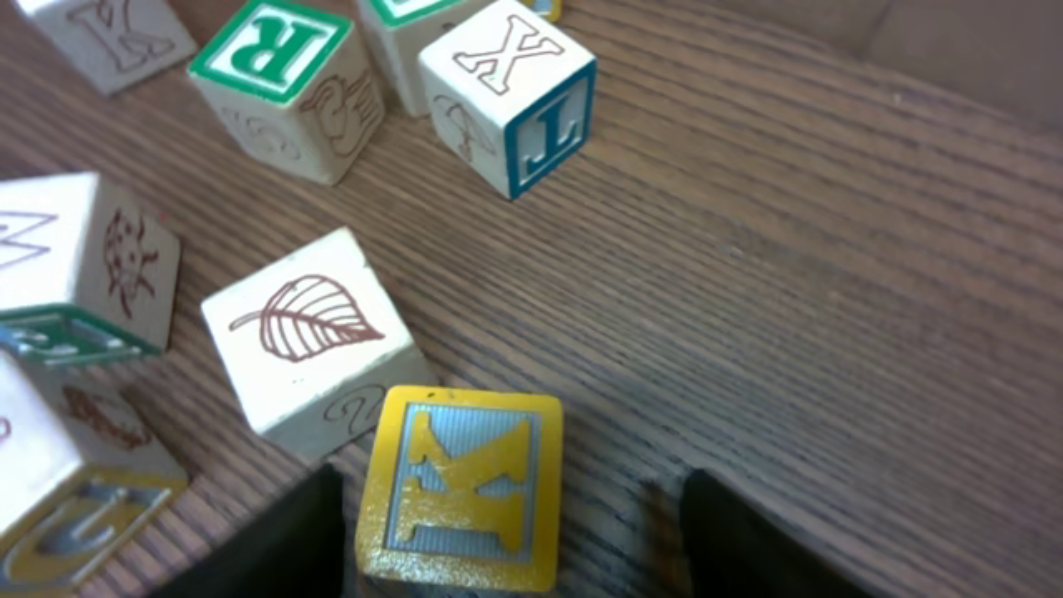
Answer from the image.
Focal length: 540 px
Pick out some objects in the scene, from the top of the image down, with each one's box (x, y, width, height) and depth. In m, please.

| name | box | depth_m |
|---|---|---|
| white alphabet block | [189, 0, 195, 184] | 0.119 |
| white alphabet block | [420, 0, 176, 199] | 0.115 |
| white alphabet block | [17, 0, 179, 95] | 0.149 |
| white alphabet block | [0, 173, 179, 192] | 0.103 |
| white alphabet block | [203, 228, 234, 232] | 0.091 |
| white alphabet block | [0, 350, 186, 246] | 0.087 |
| yellow alphabet block | [355, 387, 208, 204] | 0.080 |
| yellow alphabet block | [0, 467, 184, 131] | 0.095 |

